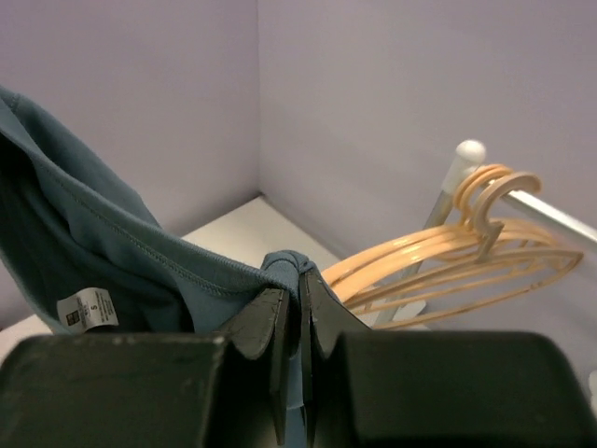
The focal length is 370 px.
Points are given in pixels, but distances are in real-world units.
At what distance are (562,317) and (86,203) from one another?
69.8 centimetres

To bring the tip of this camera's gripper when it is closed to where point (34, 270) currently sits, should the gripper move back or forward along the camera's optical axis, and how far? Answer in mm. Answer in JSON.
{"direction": "forward", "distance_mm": 57}

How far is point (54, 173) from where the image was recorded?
0.183 meters

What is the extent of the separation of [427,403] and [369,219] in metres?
0.803

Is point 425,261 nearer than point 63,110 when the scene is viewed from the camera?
Yes

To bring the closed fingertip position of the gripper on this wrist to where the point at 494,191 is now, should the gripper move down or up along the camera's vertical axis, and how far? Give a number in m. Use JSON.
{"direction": "up", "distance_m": 0.051}

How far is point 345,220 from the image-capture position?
88.1 cm

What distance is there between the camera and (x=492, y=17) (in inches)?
18.91

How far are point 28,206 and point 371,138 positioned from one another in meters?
0.611

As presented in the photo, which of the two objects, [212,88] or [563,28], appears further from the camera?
[212,88]

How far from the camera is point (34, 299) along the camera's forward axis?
0.663 feet

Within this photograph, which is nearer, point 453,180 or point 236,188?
point 453,180

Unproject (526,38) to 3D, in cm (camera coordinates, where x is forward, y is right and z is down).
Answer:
(46.5, 29.6, -23.5)

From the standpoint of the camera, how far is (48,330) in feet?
2.353

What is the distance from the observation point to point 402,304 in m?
0.484

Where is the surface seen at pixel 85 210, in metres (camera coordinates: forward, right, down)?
(0.195, -0.112, -0.006)

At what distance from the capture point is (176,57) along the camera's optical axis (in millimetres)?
704

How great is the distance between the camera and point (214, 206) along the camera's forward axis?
3.315ft

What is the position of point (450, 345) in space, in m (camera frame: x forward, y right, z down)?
(0.033, 0.014, 0.011)

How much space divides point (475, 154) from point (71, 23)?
60.4 cm

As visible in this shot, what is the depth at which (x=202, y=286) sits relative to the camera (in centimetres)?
16.8

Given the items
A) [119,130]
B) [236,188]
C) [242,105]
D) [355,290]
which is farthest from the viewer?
[236,188]

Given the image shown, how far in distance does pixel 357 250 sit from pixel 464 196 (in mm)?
521

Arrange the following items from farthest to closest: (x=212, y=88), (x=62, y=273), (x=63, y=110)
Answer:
1. (x=212, y=88)
2. (x=63, y=110)
3. (x=62, y=273)

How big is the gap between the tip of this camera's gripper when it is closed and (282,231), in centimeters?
82.7

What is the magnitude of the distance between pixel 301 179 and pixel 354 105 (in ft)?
0.888

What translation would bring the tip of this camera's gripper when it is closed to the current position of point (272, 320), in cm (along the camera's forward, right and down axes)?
(-5.9, -0.6, 0.3)
